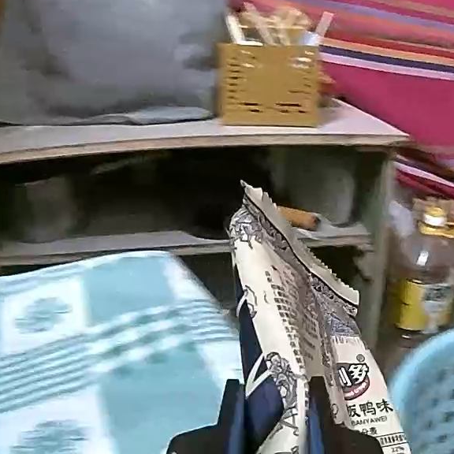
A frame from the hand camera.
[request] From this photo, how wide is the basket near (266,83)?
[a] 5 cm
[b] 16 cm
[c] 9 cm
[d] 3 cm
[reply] b
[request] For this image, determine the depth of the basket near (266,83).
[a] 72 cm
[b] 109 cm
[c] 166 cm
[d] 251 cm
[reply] a
